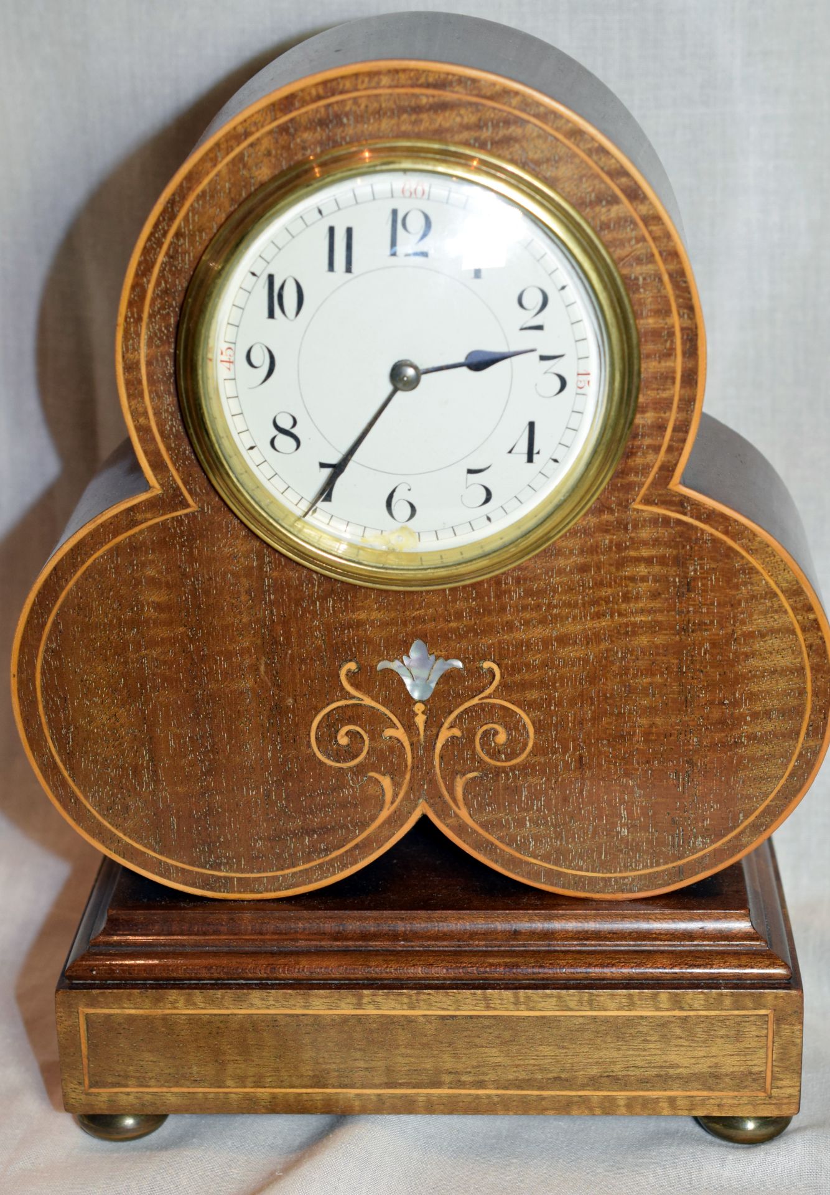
For the brass bezel, the width is 0.097 meters.
In this image, the depth of the brass bun foot at (744,1127) is roughly 0.521 meters.
The estimated length of the brass bun foot at (744,1127) is 0.020 meters.
The brass bezel appears at a camera distance of 0.484 meters.
